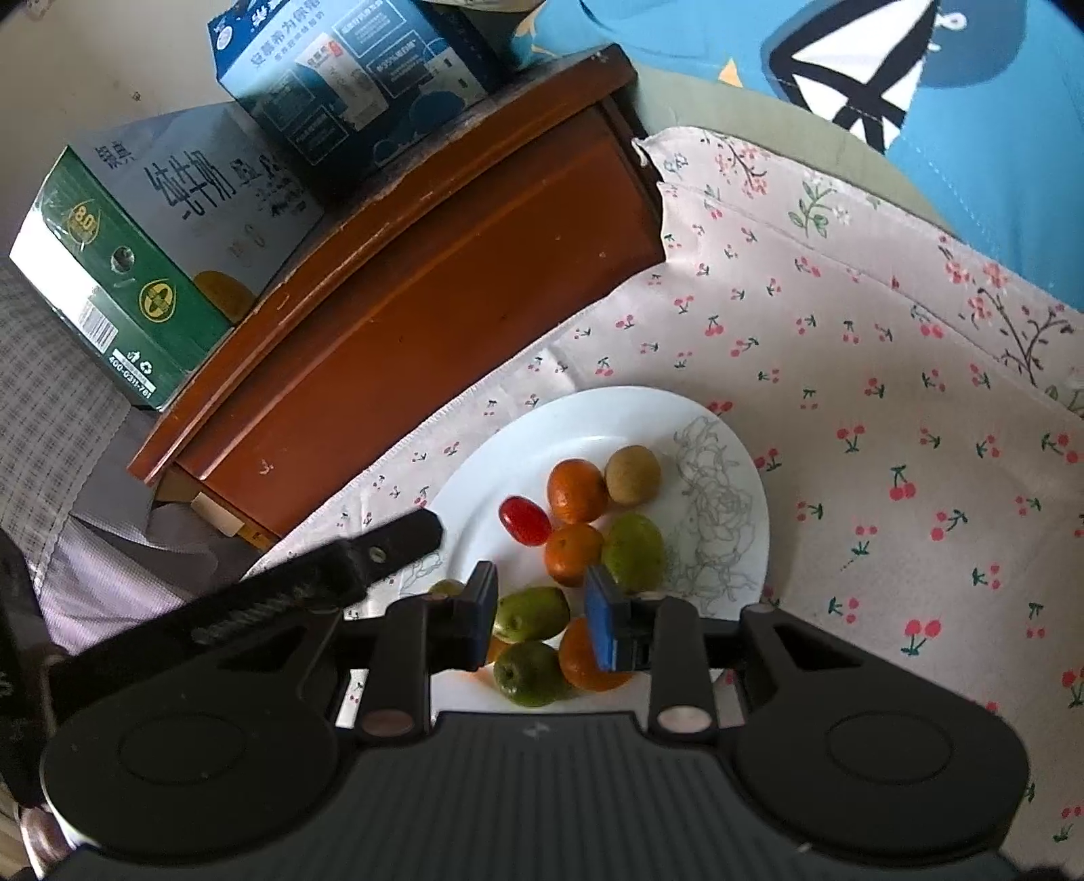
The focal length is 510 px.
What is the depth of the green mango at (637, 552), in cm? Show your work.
True span ≈ 2.7 cm
Edge pixels: (601, 552), (665, 552)
Span in pixels = 665 - 601 = 64 px
Distance from the camera = focal length × true span / span in pixels = 510 × 2.7 / 64 = 21.5 cm
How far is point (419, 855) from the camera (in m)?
0.04
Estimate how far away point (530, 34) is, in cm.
32.8
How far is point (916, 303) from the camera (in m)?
0.16
